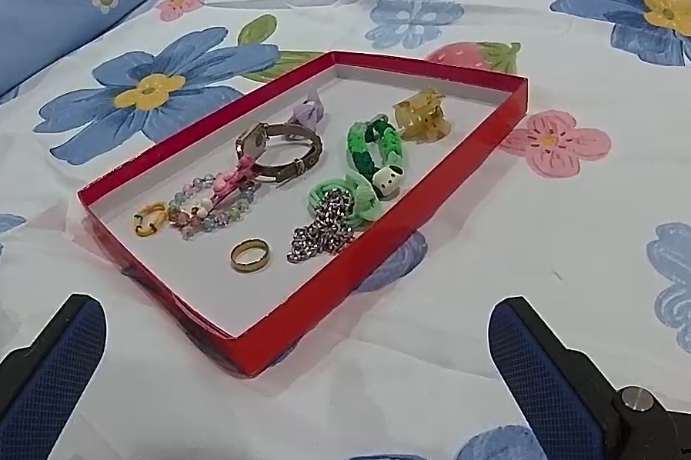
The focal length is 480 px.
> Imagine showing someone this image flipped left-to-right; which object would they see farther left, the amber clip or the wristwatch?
The amber clip.
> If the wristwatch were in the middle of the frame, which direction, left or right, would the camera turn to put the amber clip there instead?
Right.
